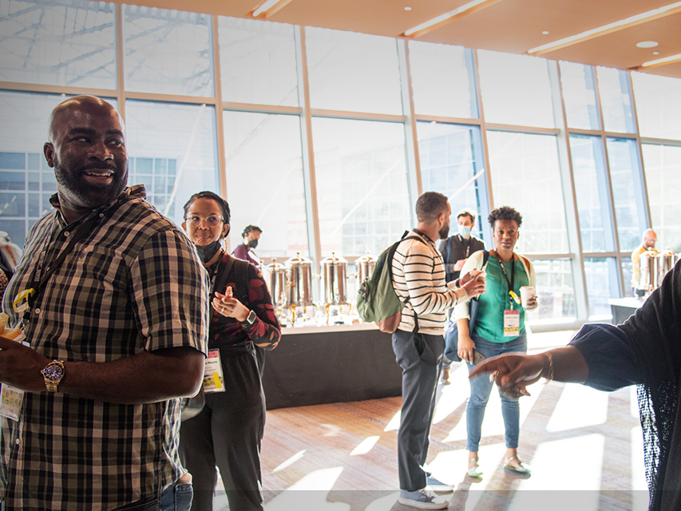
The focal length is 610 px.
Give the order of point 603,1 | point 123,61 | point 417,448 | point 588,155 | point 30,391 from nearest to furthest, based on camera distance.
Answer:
point 30,391, point 417,448, point 603,1, point 123,61, point 588,155

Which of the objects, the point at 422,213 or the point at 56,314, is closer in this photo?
the point at 56,314

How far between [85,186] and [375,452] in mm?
3193

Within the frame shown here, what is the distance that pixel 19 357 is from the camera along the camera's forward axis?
1193mm

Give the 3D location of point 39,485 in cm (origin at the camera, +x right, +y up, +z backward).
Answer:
(-60, -46, -130)

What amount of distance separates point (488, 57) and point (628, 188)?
3523mm

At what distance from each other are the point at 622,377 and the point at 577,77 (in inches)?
398

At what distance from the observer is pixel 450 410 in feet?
16.9

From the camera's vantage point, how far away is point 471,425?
360 centimetres

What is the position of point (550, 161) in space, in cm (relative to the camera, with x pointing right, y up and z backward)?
(356, 159, -994)

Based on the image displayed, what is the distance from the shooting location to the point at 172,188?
781 centimetres

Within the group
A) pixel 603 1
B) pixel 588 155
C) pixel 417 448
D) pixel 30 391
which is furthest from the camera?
pixel 588 155

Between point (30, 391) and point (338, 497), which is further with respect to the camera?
point (338, 497)

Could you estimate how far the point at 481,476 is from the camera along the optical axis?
11.5ft

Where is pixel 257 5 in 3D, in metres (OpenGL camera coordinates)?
(-0.89, 2.74, -6.80)

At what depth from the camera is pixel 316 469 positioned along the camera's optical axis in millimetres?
3790

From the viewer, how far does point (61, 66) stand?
7461 millimetres

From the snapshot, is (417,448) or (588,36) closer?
(417,448)

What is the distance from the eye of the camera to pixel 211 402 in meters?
2.38

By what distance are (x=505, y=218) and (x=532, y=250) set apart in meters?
6.27

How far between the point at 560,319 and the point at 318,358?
18.3 feet

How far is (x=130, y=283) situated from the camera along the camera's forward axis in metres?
1.30

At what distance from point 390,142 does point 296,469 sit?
5.95m
